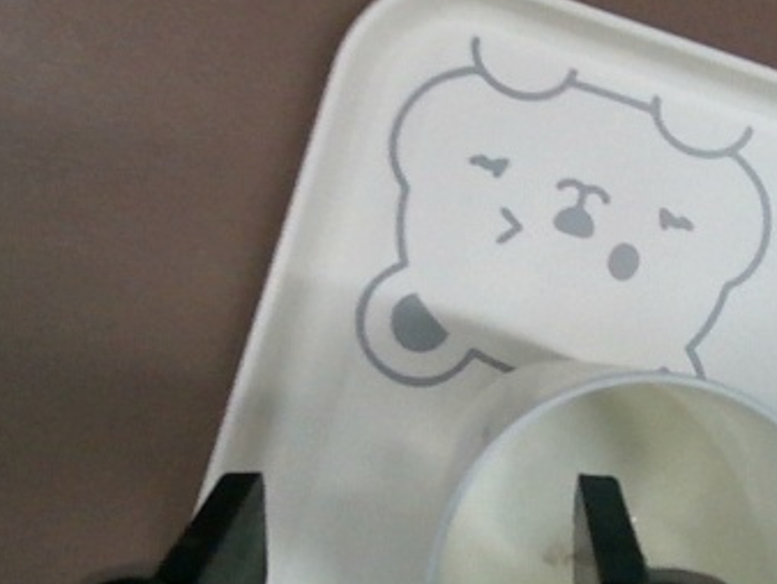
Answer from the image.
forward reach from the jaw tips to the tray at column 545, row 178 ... 7 cm.
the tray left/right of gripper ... Right.
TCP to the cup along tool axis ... 3 cm.
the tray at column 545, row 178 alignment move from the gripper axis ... Right 3 cm, up 7 cm.
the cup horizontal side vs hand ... Right.
